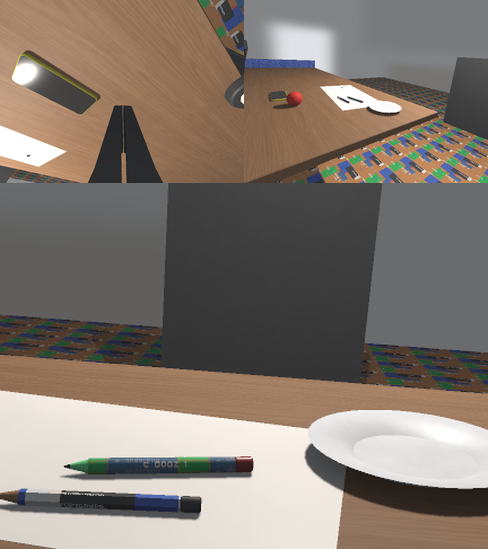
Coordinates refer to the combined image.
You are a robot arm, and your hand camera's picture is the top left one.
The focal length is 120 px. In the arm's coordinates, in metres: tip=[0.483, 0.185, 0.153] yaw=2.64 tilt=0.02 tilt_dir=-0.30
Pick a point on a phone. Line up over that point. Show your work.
Phone: at (52, 84)
Where the gripper would land: (122, 58)
Error right in the image: about -0.143 m
Error up in the image: about -0.059 m
Image right, in the arm's axes = (cos(yaw), sin(yaw)) = (cos(2.64), sin(2.64)) = (-0.877, 0.481)
Image up, in the arm's axes = (-sin(yaw), cos(yaw)) = (-0.481, -0.877)
Move = error right * image right + error up * image up = -0.143 * (-0.877, 0.481) + (-0.059) * (-0.481, -0.877) = (0.154, -0.017) m
Target = tip + move = (0.483, 0.185) + (0.154, -0.017) = (0.637, 0.168) m
Length of the move = sqrt(0.154^2 + (-0.017)^2) = 0.155 m
Lined up to begin with (within 0.02 m)? 0.155 >= 0.02, so no
